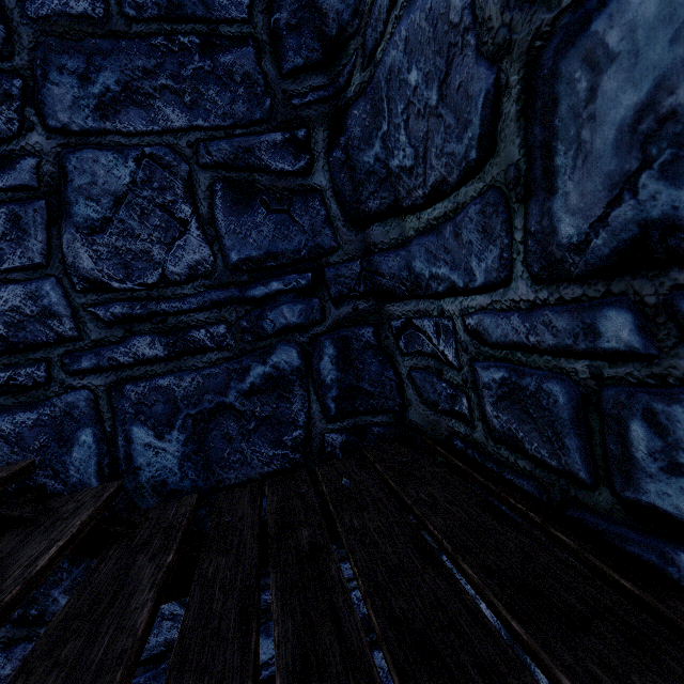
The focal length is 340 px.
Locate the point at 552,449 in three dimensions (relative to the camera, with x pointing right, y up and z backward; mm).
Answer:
(710, -363, -1156)

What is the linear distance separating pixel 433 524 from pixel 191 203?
206 cm

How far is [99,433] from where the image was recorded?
1934 millimetres

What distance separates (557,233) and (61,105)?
2497 mm

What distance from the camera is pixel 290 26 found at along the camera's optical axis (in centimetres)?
205

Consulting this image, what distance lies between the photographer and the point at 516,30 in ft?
3.04

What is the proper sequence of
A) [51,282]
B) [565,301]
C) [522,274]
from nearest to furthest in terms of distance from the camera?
[565,301] → [522,274] → [51,282]

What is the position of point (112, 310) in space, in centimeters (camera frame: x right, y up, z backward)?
(-129, 18, -193)

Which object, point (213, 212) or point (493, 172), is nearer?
point (493, 172)

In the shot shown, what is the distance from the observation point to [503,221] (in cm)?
113

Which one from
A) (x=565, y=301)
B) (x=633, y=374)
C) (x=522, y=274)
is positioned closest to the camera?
(x=633, y=374)

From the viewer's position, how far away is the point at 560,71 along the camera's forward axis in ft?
2.75

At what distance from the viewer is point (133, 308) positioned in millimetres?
1952

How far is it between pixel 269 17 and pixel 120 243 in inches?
63.9

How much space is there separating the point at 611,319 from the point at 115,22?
278 centimetres

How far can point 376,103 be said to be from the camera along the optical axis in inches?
71.1

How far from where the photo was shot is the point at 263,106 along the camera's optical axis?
2076mm

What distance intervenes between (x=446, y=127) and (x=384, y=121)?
23.5 inches

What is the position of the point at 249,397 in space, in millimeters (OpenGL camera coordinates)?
(-570, -339, -2107)

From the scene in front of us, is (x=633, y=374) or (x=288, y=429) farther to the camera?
(x=288, y=429)

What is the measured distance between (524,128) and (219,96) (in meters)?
1.83

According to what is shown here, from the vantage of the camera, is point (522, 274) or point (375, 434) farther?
point (375, 434)

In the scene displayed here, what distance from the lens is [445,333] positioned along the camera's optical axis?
1669 mm
